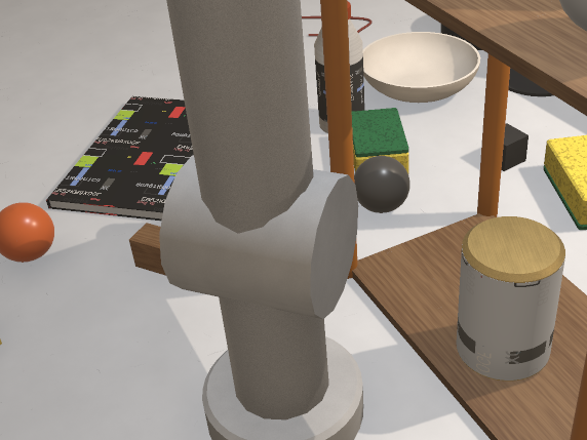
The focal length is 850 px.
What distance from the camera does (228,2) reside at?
1.371ft

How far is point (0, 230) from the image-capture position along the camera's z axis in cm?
79.6

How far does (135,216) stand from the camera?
34.39 inches

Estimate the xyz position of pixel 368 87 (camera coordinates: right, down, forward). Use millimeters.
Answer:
(93, -164, 1053)

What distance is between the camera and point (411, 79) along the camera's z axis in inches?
41.49

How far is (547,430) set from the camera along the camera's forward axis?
613 millimetres

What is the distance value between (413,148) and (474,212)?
132 mm

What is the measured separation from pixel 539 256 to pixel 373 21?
68.3 centimetres

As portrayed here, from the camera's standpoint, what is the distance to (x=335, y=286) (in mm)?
547

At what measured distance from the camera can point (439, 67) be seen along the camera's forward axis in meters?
1.065

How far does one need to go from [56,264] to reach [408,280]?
1.103ft

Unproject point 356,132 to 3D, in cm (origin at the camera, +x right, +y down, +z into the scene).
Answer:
(6.7, -9.3, 90.4)

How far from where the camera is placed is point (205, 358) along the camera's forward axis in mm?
710

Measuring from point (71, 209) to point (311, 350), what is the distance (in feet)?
1.332

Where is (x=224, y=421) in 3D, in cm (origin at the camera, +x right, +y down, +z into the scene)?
(-4.9, 14.4, 61.2)

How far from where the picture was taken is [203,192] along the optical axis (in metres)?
0.510
